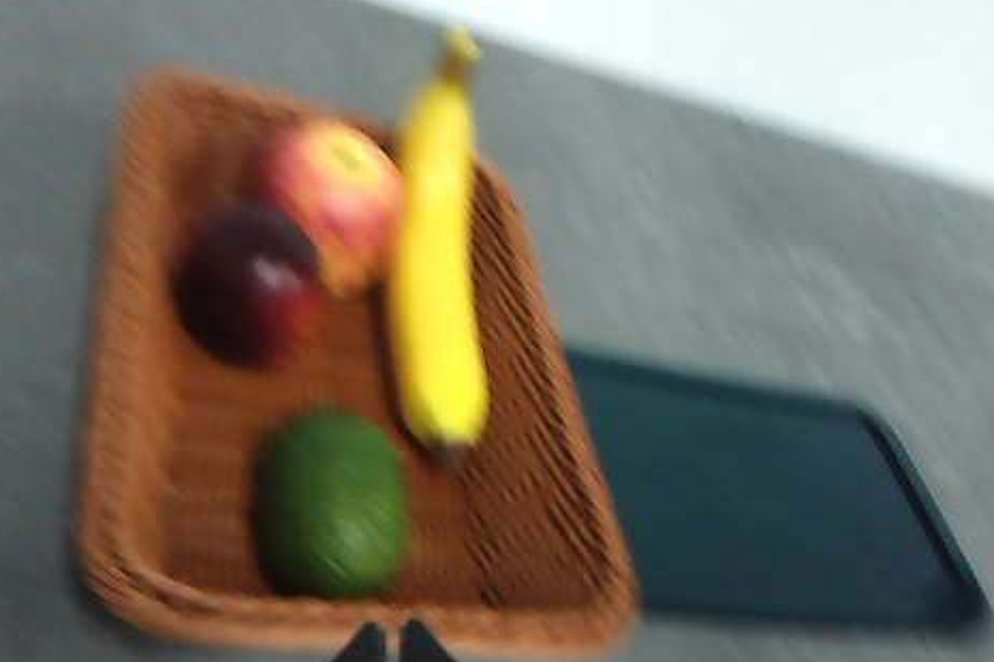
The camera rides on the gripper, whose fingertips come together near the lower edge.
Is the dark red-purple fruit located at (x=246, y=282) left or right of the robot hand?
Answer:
left
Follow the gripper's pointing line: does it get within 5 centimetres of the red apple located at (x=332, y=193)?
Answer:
Yes.
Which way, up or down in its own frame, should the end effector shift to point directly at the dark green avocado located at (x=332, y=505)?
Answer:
down
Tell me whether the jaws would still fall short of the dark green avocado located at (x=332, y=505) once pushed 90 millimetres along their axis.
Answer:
Yes.
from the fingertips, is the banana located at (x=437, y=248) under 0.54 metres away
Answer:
Yes.
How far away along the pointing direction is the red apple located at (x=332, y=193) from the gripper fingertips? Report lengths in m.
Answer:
0.322
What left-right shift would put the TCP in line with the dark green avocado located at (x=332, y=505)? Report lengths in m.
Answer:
0.022 to the left
